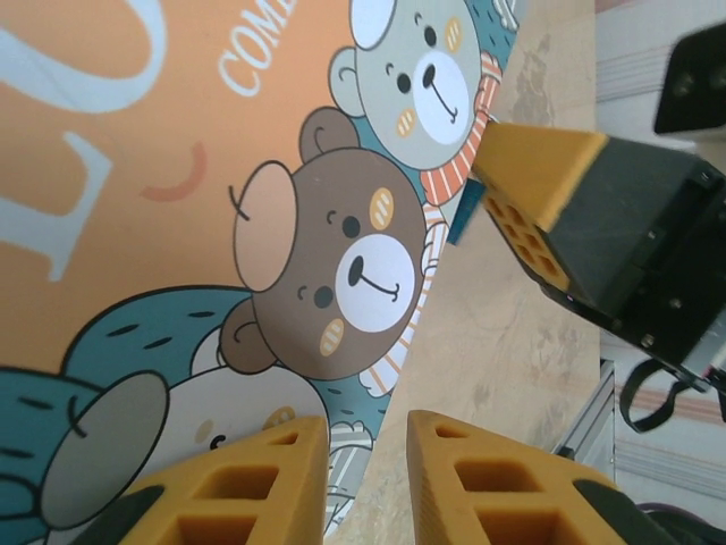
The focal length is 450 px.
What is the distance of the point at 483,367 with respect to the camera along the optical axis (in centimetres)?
32.4

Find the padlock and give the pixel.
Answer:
(463, 216)

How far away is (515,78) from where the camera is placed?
34.6cm

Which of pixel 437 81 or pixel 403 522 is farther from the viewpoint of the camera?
pixel 403 522

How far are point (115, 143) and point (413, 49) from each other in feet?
0.23

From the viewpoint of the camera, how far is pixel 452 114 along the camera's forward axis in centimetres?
11.5

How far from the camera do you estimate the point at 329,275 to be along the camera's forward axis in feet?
0.31

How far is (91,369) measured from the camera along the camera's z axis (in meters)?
0.06

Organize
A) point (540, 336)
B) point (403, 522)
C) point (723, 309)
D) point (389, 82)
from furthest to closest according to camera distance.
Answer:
point (540, 336) > point (403, 522) > point (723, 309) > point (389, 82)

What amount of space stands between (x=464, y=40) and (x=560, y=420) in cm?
45.0

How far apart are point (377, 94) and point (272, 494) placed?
0.257 ft

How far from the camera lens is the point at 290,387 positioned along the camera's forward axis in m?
0.09

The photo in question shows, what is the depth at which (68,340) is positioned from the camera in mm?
61

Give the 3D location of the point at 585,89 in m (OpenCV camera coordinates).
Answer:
(0.250, -0.201, 0.485)

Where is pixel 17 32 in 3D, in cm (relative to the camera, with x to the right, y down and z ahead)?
(-3.9, -2.7, 5.0)

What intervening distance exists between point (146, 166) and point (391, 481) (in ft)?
0.75

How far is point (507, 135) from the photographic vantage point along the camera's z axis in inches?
6.11

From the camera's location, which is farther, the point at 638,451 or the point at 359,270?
the point at 638,451
